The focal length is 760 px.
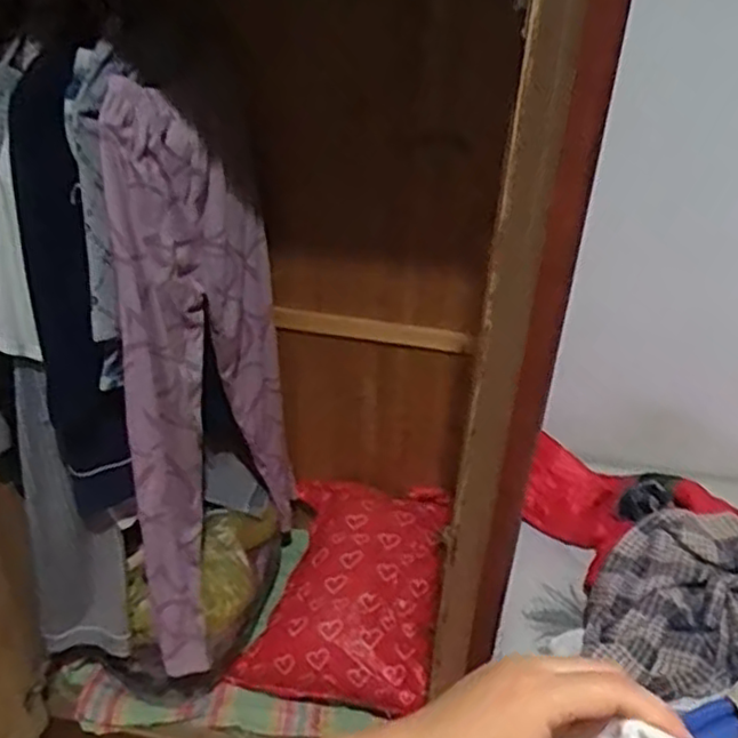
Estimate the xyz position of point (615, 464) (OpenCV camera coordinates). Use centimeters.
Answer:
(47.3, 18.3, 146.6)

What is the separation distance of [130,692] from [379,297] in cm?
88.2

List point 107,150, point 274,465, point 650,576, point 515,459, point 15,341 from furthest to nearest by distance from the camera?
point 274,465
point 650,576
point 15,341
point 107,150
point 515,459

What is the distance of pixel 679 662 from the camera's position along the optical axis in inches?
41.98

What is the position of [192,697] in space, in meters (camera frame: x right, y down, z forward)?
(-0.336, 0.625, 1.450)

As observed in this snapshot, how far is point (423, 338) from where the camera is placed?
59.21 inches

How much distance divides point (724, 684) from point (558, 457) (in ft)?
1.332

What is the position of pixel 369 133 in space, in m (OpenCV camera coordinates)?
(0.001, -0.390, 1.260)

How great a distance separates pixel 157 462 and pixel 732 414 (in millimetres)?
1036

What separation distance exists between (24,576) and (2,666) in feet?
0.523

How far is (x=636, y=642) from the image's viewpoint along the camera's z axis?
1.111 meters

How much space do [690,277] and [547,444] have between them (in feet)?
1.294

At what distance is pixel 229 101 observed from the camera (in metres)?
1.073

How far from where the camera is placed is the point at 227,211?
119.2 centimetres

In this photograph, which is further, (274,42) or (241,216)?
(241,216)

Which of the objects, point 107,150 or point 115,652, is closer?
point 107,150

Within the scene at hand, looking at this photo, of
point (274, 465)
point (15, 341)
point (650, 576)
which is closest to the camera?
point (15, 341)

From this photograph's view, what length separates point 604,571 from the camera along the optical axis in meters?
1.177

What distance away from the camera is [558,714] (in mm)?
340

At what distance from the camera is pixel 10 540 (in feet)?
4.037

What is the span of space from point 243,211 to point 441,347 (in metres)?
0.493

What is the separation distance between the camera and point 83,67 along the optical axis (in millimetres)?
861

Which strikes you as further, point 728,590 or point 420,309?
point 420,309
